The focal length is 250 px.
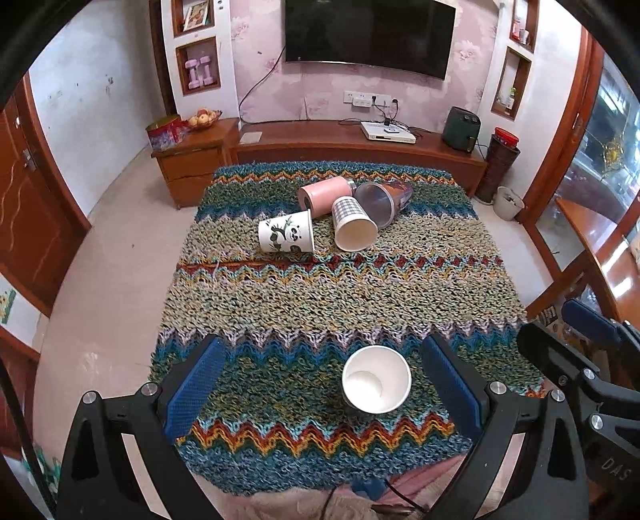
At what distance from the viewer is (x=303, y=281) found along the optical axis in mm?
391

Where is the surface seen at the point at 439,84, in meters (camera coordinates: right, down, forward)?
(0.845, -1.316, 1.244)

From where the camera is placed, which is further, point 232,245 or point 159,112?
point 159,112

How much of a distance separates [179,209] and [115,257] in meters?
0.568

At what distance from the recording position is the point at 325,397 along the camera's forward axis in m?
0.287

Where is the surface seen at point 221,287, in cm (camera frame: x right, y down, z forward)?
(-16.3, 3.2, 38.0)

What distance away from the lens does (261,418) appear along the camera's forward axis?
0.268m

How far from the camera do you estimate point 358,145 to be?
4.280ft

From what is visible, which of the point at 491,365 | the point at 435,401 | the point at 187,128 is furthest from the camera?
the point at 187,128

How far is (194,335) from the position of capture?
0.330 meters

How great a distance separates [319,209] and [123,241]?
1610 mm

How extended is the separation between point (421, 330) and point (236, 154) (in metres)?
1.402

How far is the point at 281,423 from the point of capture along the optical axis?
265mm

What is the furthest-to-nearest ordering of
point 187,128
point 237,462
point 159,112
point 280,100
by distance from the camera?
point 159,112
point 280,100
point 187,128
point 237,462

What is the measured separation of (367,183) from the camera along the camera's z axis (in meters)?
0.425

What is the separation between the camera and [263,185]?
0.539m

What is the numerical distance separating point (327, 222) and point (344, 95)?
1426 mm

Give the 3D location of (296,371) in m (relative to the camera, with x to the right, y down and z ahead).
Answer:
(-0.033, 0.139, 0.307)

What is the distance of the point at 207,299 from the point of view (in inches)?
14.35

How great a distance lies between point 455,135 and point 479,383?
182.1 cm

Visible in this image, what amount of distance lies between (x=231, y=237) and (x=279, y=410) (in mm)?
315

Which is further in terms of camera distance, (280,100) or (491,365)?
(280,100)

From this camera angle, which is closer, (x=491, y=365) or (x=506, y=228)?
(x=491, y=365)
